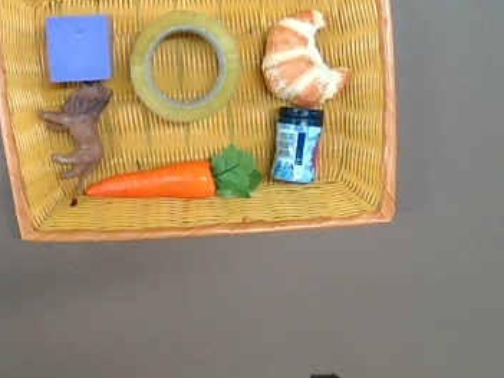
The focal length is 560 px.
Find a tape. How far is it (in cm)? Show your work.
Position in the image: (177, 22)
Edge pixels: (146, 105), (223, 28)
Apparent span = √((223 − 146)² + (105 − 28)²) = 109 px
Real span ≈ 11.2 cm
Distance = focal length × real span ÷ apparent span = 560 × 11.2 ÷ 109 = 57.5 cm
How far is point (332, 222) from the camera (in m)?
0.57
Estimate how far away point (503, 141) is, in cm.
61.6
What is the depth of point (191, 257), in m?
0.64
